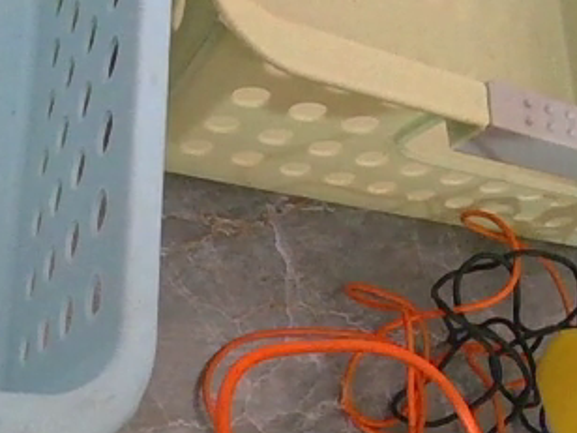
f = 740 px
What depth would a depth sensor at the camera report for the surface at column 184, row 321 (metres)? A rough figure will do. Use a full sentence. From where the picture was taken, the surface at column 184, row 321 is about 0.20 metres away.
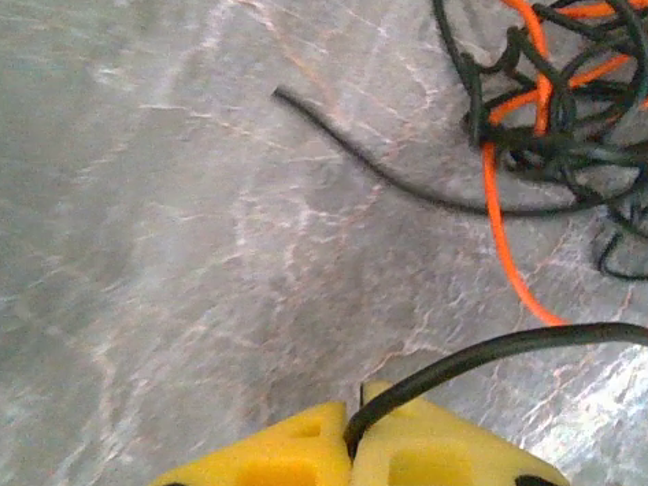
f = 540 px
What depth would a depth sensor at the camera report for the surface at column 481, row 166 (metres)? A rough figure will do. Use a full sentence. From where the picture was taken, the surface at column 481, row 166 is about 0.11 metres away.
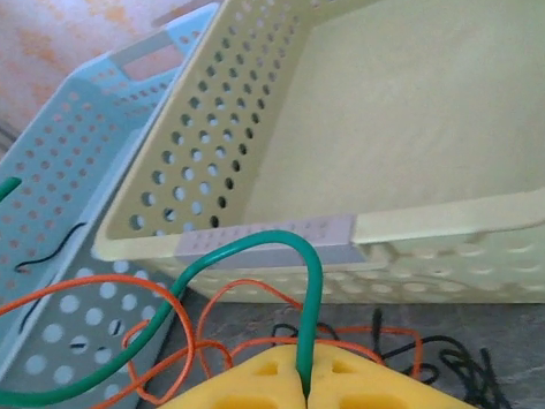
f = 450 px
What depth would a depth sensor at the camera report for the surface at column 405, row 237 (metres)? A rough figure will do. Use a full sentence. From where the picture was taken, the surface at column 405, row 237 is about 0.12 metres away.
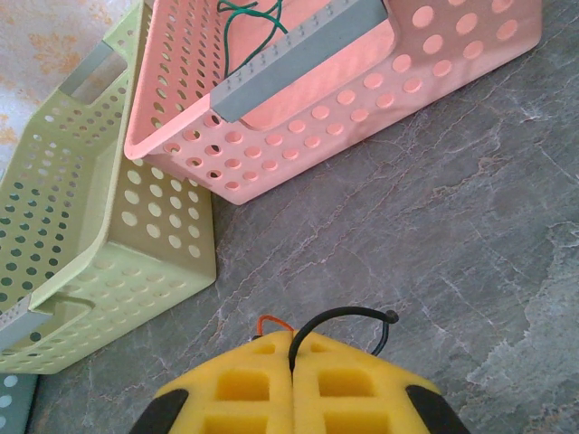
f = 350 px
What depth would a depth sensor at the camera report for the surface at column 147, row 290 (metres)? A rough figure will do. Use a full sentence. From where the picture was taken, the surface at column 147, row 290 is about 0.21 metres away.
